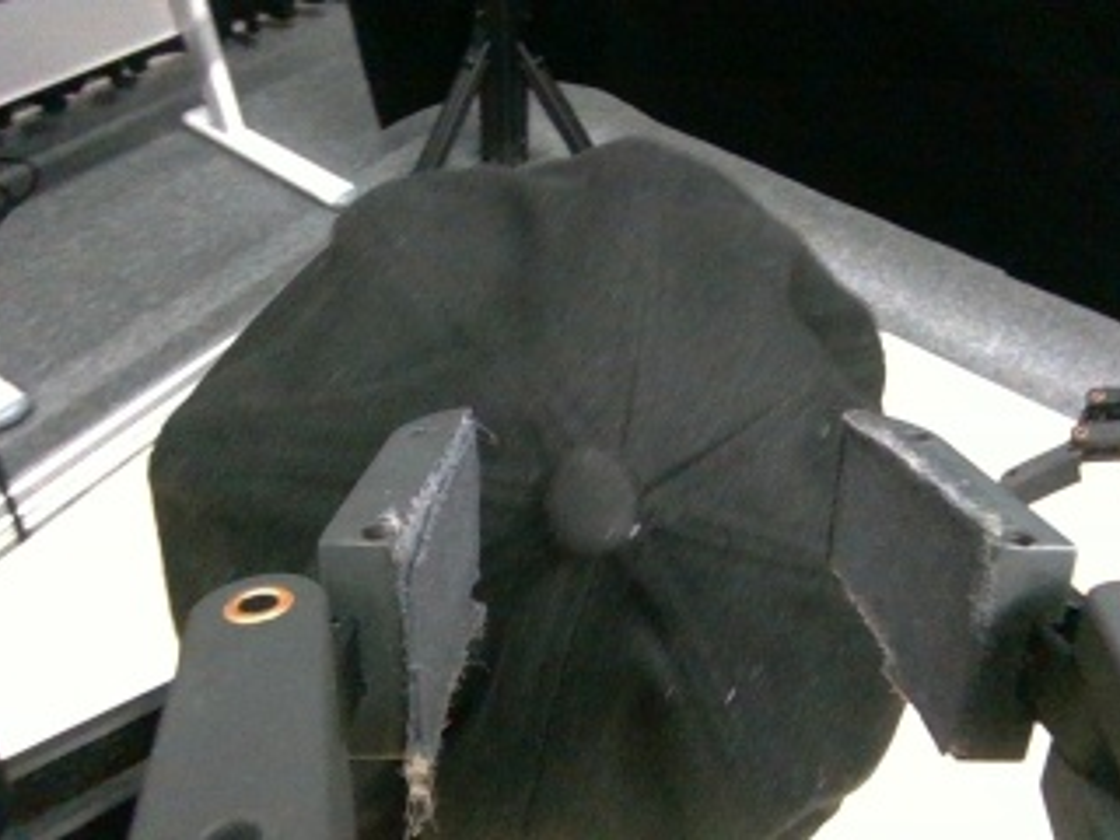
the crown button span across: 0.6 inches
